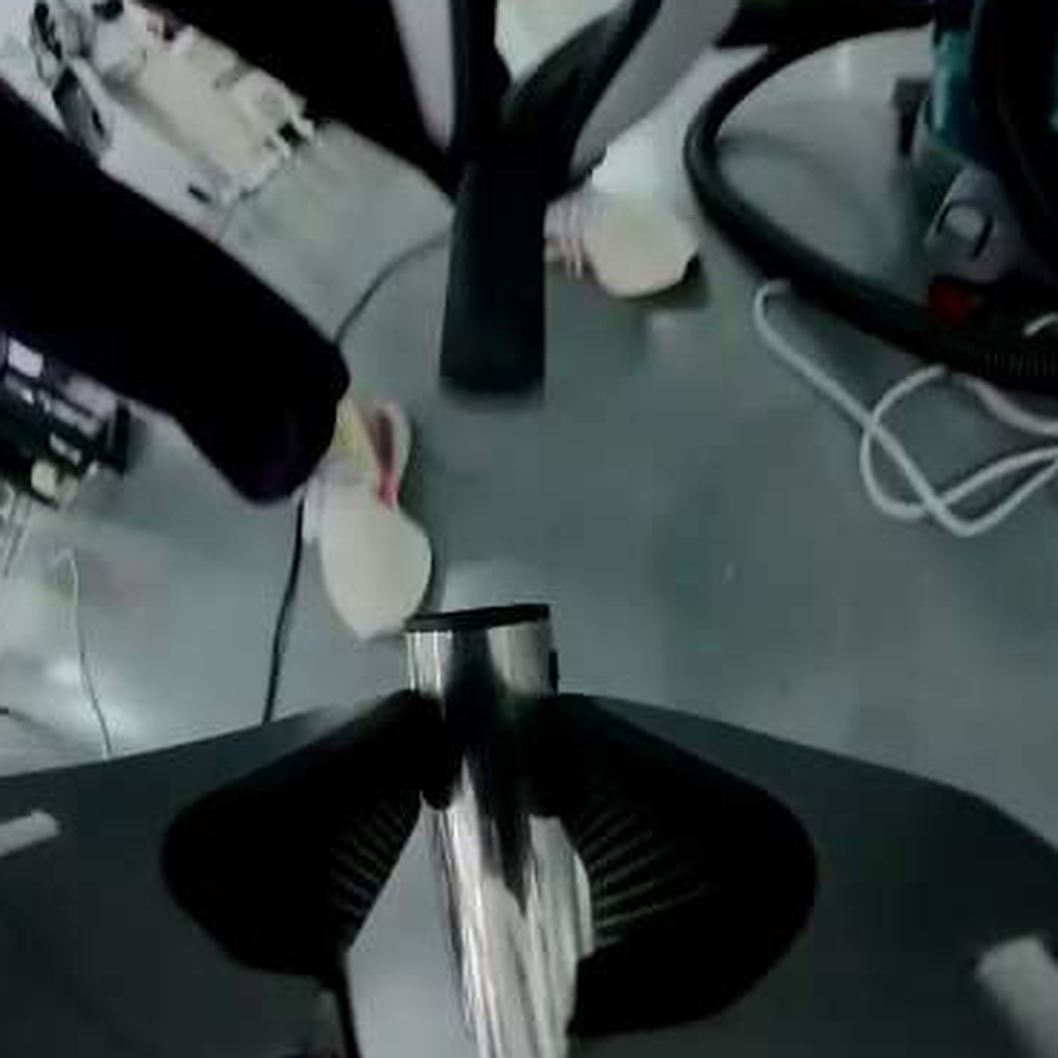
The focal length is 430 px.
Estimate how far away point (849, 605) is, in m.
0.227
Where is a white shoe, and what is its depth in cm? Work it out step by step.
Pixel: (372, 553)
Edge pixels: (302, 529), (404, 512)
Apparent span = √((404 − 302)² + (529 − 512)²) = 103 px
True span ≈ 9.0 cm
Distance from the camera = focal length × true span / apparent span = 430 × 9.0 / 103 = 37.6 cm
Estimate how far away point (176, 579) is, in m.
0.537
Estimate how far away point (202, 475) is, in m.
0.618
